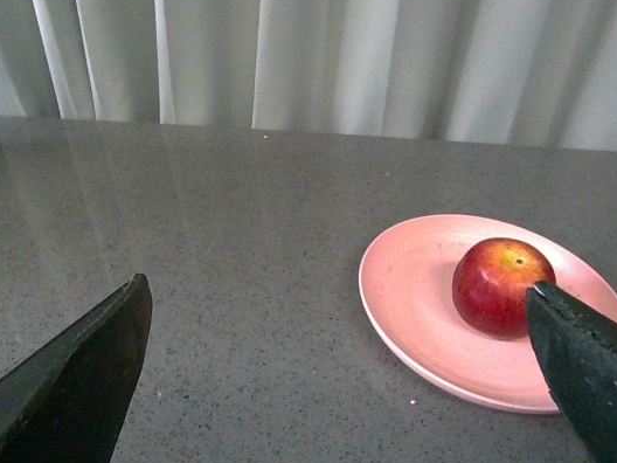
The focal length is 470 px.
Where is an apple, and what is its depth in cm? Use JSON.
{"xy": [493, 276], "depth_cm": 36.2}
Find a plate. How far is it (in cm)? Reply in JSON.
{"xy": [407, 265], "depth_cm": 45.9}
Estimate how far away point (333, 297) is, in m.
0.428
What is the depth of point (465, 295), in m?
0.380
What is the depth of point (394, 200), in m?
0.572
